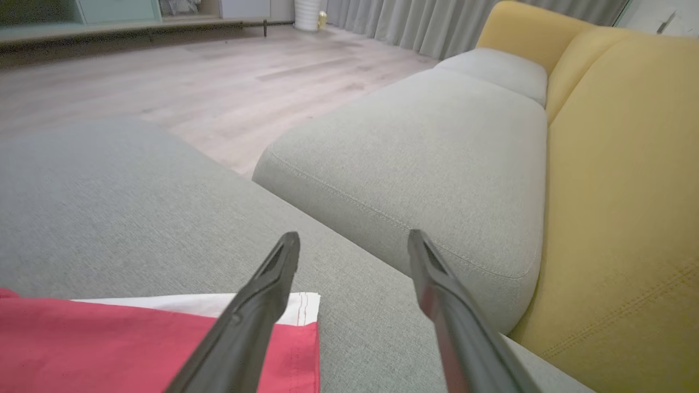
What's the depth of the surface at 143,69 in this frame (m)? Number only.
1.51
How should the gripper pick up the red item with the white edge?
Pinch a loose edge and lift gently.
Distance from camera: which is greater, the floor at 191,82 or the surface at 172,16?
surface at 172,16
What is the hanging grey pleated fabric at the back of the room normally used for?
Covering a window and blocking light.
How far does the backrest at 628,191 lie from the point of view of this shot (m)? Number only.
0.35
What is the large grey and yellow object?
It is a sofa with grey seats and a yellow back.
